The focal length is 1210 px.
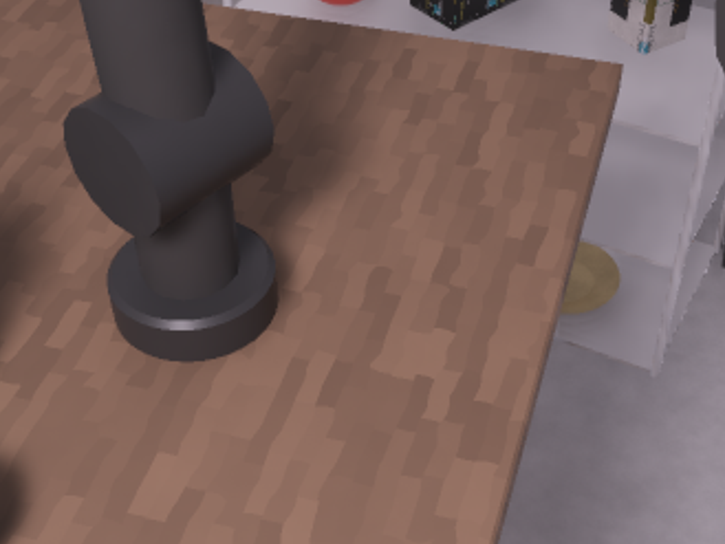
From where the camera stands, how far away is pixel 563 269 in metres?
0.787

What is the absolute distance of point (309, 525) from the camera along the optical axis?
0.642 meters

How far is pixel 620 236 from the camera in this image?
165.1cm

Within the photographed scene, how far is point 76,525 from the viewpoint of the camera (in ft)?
2.117
